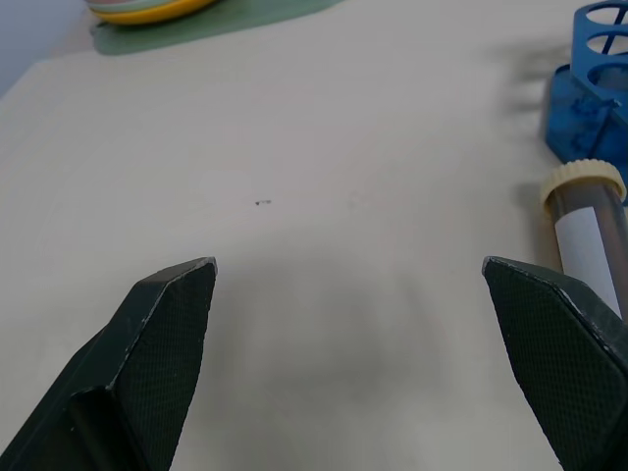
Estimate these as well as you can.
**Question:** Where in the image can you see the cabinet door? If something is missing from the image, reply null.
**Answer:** null

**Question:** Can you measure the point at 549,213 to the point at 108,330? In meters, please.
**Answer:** 0.196 m

